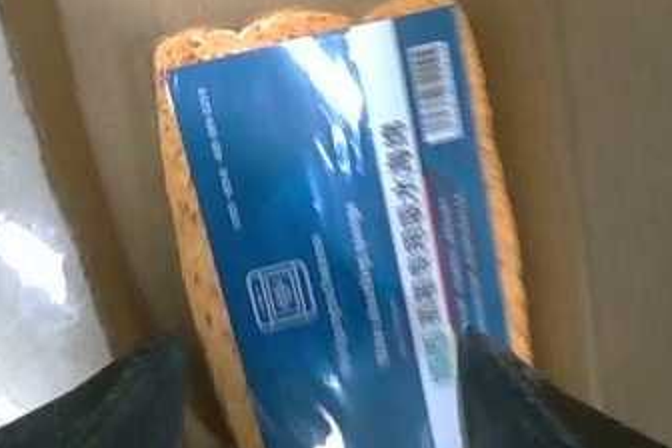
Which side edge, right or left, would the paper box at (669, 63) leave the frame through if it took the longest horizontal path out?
left
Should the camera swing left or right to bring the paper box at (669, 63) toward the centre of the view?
right
